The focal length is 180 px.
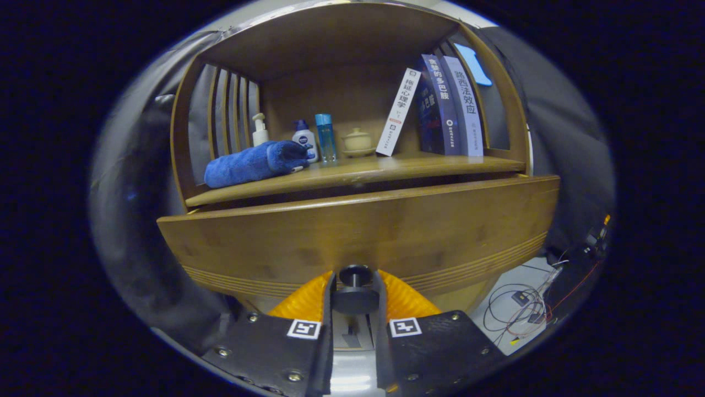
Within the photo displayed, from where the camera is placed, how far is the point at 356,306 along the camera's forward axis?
113 millimetres

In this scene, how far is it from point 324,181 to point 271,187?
62 millimetres

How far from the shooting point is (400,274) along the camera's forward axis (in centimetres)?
14.9

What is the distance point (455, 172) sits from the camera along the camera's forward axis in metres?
0.176

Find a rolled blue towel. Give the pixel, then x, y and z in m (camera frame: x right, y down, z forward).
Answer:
(250, 162), at (-0.154, -0.073, 0.227)

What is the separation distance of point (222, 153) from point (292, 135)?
24.1 centimetres

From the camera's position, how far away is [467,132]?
24.3 centimetres

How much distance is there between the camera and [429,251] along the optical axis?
0.468 ft

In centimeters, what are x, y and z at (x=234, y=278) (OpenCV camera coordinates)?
(-14.0, 9.6, 15.8)

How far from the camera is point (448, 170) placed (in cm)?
17.3

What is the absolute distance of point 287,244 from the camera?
0.140m

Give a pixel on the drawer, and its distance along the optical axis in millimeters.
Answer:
(352, 231), 135 millimeters

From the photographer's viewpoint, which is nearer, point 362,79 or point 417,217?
point 417,217

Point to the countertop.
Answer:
(385, 168)

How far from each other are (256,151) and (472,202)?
28.0 cm

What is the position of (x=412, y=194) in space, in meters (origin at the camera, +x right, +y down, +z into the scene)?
(0.042, -0.009, 0.127)

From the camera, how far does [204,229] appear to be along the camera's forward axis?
0.138 metres

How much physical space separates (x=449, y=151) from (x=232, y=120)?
49.0cm

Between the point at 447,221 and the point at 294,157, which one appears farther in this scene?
the point at 294,157
